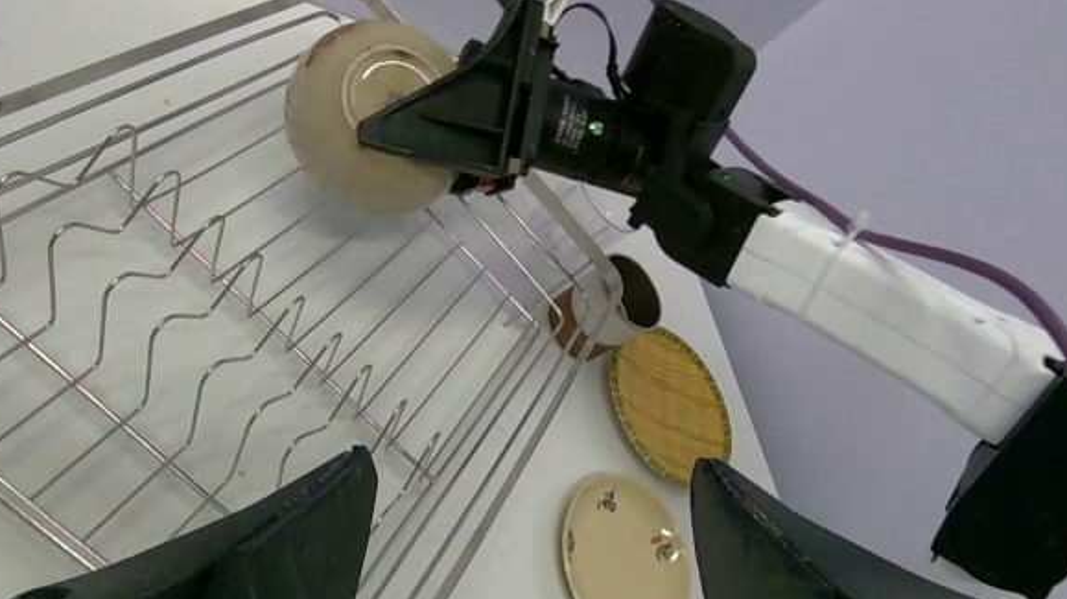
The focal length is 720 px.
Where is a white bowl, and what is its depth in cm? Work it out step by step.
Location: (363, 65)
Edge pixels: (368, 212), (371, 21)
Span in the image = √((371 − 368)² + (212 − 21)²) = 191 px
Physical span ≈ 10.7 cm
Distance from the camera = focal length × physical span ÷ span in the image = 720 × 10.7 ÷ 191 = 40.3 cm
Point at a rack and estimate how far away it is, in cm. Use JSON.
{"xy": [196, 328], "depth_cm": 44.7}
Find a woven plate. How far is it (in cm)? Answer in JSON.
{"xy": [669, 406], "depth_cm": 74.7}
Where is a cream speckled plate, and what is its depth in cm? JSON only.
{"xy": [625, 559], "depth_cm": 62.2}
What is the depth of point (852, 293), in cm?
40.8
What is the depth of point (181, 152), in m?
0.486
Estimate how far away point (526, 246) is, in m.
0.696
